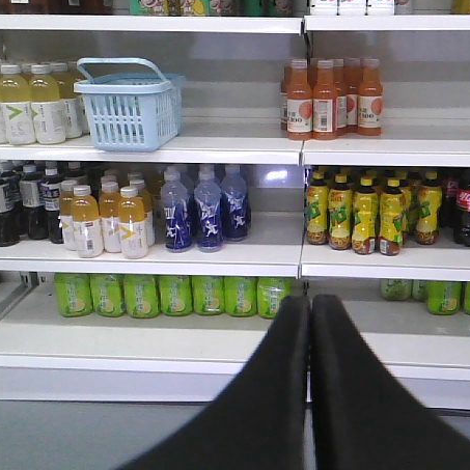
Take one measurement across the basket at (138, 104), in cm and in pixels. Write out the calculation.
True size ≈ 24.0 cm
Endpoints: (84, 104), (181, 104)
Size in the image = 181 − 84 = 97 px
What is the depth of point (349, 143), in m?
1.272
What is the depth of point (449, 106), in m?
1.487
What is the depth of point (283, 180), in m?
1.614
